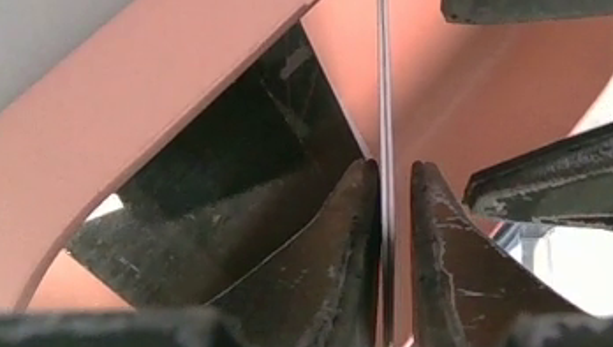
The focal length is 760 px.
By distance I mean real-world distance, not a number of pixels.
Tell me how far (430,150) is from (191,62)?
0.109 metres

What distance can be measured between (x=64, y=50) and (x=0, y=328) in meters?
0.120

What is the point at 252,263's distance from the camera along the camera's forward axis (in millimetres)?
198

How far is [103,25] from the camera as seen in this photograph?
0.151 metres

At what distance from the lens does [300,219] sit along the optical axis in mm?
204

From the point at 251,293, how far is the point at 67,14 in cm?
8.2

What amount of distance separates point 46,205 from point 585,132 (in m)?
0.088

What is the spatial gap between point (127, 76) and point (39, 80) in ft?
0.092

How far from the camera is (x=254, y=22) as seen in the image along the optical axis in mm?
125

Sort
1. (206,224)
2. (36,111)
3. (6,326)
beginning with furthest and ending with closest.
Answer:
(206,224)
(36,111)
(6,326)

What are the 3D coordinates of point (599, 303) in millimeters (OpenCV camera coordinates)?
(158, 70, 401)

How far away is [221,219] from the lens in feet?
0.607

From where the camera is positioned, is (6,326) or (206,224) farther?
(206,224)

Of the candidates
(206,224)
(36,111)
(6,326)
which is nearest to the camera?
(6,326)

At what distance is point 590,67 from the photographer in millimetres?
212

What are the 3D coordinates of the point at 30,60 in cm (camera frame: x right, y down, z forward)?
(-5.0, -2.1, 14.5)

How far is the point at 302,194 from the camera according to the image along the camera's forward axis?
0.201 m

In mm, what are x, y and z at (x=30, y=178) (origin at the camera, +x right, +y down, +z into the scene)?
(-41, 0, 122)

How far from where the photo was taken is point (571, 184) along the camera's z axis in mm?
136

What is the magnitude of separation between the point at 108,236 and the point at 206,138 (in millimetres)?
29

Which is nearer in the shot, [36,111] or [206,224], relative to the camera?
[36,111]

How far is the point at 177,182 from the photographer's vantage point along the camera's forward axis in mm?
172
